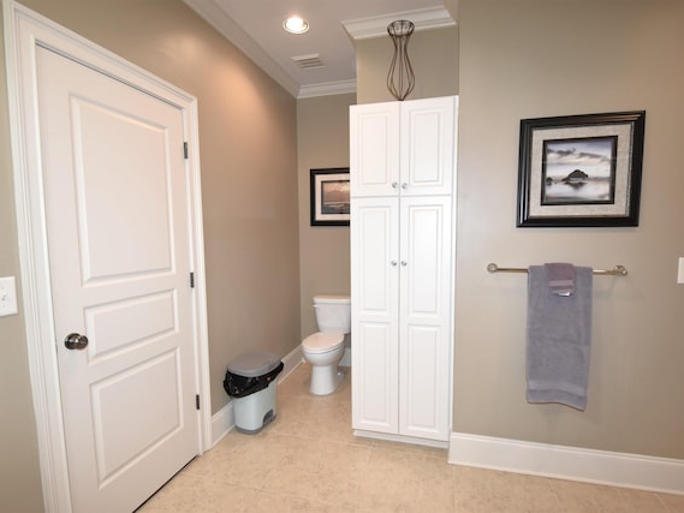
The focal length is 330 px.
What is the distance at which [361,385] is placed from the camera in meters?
2.15

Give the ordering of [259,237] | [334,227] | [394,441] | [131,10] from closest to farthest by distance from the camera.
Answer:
1. [131,10]
2. [394,441]
3. [259,237]
4. [334,227]

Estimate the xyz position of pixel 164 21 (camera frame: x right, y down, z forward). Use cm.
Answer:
(-93, -124, 177)

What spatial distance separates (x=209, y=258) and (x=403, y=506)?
175 cm

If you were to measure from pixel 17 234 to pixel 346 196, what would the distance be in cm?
246

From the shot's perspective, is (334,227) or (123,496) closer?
(123,496)

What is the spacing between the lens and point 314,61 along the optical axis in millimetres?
2737

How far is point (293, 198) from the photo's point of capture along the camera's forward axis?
10.9 feet

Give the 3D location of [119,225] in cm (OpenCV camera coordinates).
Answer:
(-103, -14, 156)

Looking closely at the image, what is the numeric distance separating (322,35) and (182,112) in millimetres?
1161

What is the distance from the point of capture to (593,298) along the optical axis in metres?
1.74

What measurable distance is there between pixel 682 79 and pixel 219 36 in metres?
2.57

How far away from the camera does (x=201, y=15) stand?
6.58 feet

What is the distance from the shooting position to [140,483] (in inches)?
66.3

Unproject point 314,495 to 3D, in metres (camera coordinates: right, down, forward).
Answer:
(-0.14, 1.24, 1.74)

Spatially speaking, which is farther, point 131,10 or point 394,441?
point 394,441

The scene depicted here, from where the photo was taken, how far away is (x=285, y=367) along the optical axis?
10.5ft

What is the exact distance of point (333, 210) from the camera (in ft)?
11.0

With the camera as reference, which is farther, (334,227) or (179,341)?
(334,227)

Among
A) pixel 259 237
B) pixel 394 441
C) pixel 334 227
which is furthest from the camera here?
pixel 334 227

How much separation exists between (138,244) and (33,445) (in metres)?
0.87

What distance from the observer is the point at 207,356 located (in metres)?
2.11

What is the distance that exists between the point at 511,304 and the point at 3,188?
2.27 m
